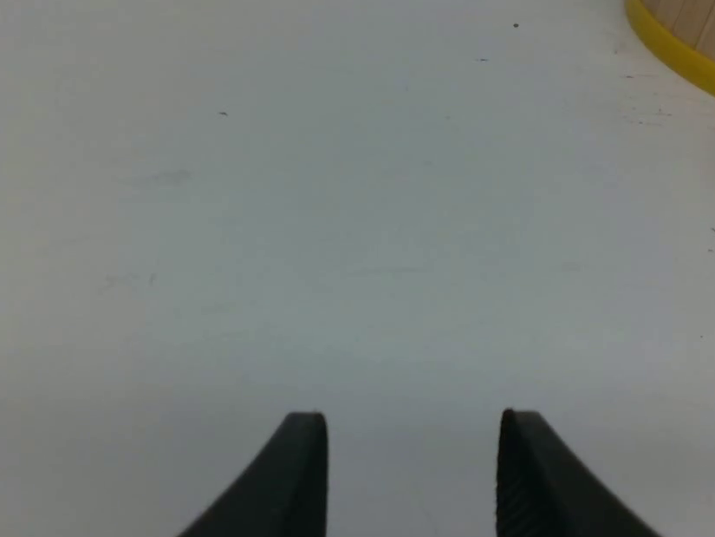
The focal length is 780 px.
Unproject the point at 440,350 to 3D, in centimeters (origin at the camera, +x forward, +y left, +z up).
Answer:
(26.9, -2.9, -2.8)

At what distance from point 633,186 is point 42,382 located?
249 millimetres

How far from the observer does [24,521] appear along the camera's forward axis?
216 millimetres

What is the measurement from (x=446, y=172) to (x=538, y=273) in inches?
2.59

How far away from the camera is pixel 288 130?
34.7cm

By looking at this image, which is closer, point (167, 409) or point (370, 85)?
point (167, 409)

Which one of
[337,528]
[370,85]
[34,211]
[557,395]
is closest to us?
[337,528]

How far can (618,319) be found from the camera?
286mm

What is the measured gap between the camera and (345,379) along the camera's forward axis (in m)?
0.26

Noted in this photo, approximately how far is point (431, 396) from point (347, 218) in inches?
3.45

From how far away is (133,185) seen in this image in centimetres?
31.4

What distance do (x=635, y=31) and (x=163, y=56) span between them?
26.1cm

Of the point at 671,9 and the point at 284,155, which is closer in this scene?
the point at 284,155

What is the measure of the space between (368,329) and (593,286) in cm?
9.1

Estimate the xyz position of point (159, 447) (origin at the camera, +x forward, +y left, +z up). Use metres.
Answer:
(0.235, 0.059, -0.053)

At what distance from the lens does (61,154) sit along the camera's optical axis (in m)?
0.32

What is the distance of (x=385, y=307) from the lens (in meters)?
0.28

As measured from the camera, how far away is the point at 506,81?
0.39m

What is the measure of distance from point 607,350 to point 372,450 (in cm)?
9.5

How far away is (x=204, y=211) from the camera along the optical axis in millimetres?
307

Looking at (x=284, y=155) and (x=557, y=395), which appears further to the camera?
(x=284, y=155)

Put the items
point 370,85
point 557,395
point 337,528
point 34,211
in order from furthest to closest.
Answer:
point 370,85, point 34,211, point 557,395, point 337,528

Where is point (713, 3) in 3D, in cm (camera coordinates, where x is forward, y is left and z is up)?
(38.2, -17.6, 13.2)
